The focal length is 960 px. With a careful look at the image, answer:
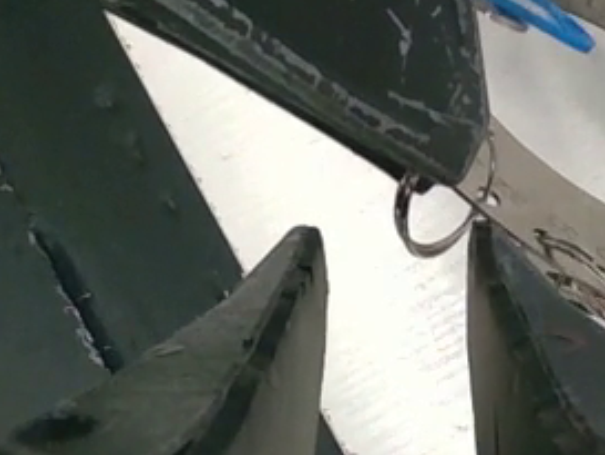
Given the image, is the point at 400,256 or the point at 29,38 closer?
the point at 400,256

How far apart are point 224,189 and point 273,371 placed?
231 mm

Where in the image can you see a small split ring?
(400, 220)

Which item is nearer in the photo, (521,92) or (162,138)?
(521,92)

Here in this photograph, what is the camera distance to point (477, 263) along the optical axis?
124 mm

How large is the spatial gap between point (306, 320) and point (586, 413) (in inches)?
1.75

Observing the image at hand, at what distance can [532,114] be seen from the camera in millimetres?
282

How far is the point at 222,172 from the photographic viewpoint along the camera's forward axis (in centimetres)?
31.8

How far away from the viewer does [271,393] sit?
0.089 m

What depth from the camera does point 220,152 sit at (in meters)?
0.317

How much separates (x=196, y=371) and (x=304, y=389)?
2.8cm

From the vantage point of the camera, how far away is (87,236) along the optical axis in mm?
339

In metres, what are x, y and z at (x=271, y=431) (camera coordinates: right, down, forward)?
(-0.002, 0.018, 0.089)

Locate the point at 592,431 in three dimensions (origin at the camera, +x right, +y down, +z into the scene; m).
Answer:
(0.022, 0.015, 0.071)

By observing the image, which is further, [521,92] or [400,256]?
[400,256]

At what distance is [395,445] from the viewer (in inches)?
12.36

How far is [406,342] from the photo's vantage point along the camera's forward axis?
1.008 ft

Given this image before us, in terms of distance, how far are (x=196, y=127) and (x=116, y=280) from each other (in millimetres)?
61
